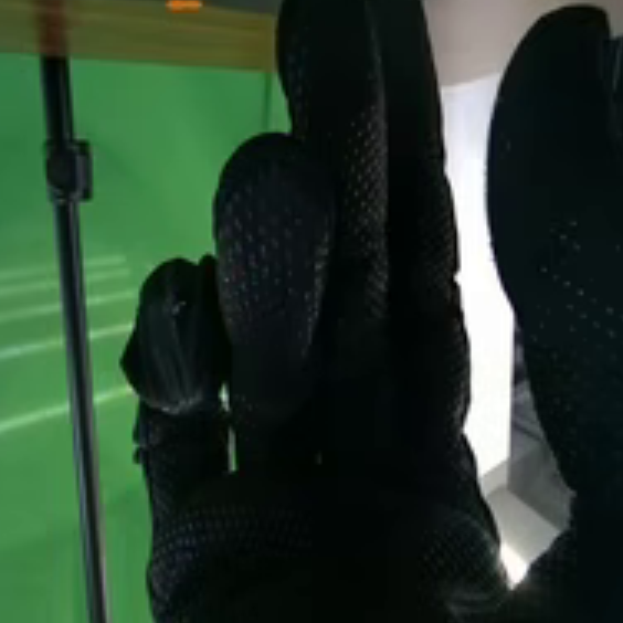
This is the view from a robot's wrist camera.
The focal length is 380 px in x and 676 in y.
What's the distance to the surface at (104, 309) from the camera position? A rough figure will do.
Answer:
Around 106 cm.
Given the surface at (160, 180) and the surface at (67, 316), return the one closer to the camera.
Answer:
Looks like the surface at (67, 316).
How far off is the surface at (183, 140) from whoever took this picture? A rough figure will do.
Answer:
It's about 111 cm away.
